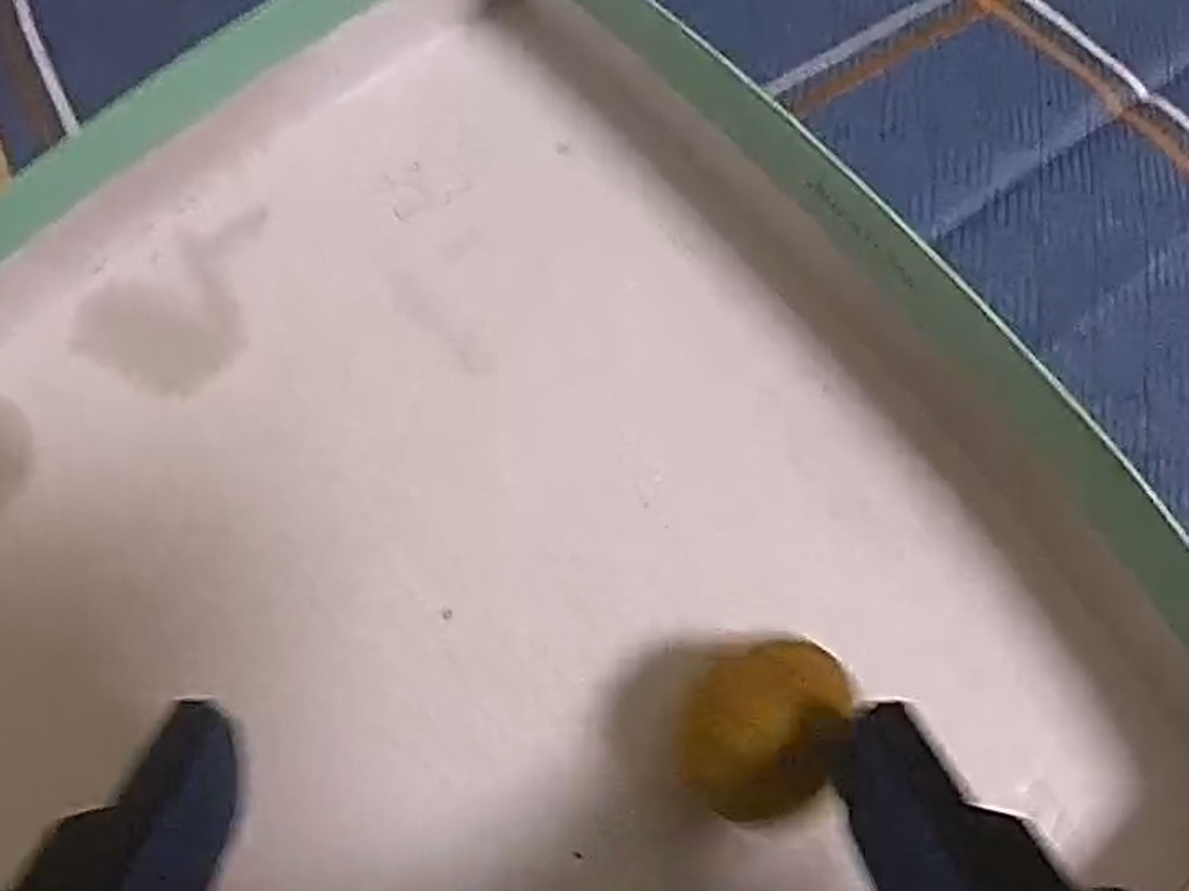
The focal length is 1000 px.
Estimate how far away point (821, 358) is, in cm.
16.8
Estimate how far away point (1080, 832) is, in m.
0.130
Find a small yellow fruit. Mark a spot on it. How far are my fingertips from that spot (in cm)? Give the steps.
Where the fingertips would meet: pixel (542, 730), depth ≈ 12.9 cm
Small yellow fruit: pixel (759, 723), depth ≈ 13.0 cm
Ahead = object depth - fingertip depth = 13.0 - 12.9 = 0.1 cm
Right of the fingertips ≈ 2.9 cm
Down from the fingertips ≈ 0.0 cm
Straight-line distance = √(ahead² + right² + down²) = √(0.1² + 2.9² + 0.0²) = 2.9 cm
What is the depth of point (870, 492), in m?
0.157
